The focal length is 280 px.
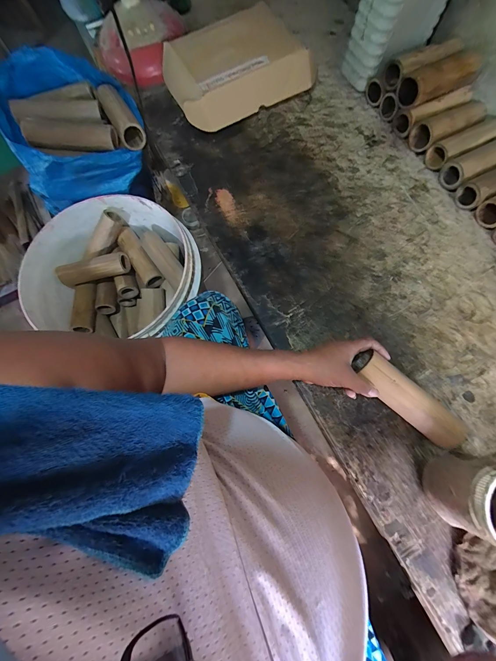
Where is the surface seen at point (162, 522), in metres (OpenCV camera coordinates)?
(-0.061, 0.137, 0.196)

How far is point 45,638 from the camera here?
0.469ft

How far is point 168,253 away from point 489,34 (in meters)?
0.815

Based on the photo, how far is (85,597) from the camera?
16.3 cm

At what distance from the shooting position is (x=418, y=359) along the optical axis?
1.637 ft

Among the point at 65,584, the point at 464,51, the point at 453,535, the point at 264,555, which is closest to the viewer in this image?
the point at 65,584

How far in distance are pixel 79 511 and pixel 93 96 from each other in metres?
0.813

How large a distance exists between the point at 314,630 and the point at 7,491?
10.51 inches

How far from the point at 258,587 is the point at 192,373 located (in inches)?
9.87

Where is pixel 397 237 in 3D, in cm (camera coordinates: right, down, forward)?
(31.1, -19.4, 57.4)

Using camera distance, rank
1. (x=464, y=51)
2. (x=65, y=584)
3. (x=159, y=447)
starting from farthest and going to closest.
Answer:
(x=464, y=51), (x=159, y=447), (x=65, y=584)

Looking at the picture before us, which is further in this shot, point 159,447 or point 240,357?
point 240,357

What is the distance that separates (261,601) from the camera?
9.00 inches

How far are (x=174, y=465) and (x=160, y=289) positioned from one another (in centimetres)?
57.3

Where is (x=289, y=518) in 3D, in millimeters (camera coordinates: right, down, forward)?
(43, 192, 283)

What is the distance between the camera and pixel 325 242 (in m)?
0.568

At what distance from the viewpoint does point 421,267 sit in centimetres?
55.5

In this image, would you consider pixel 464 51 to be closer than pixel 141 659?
No

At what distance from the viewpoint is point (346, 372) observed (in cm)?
41.3

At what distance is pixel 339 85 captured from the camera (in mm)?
691

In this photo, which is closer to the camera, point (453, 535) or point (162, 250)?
point (453, 535)

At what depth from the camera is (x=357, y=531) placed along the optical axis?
0.847 meters

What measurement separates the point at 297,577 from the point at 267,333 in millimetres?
349
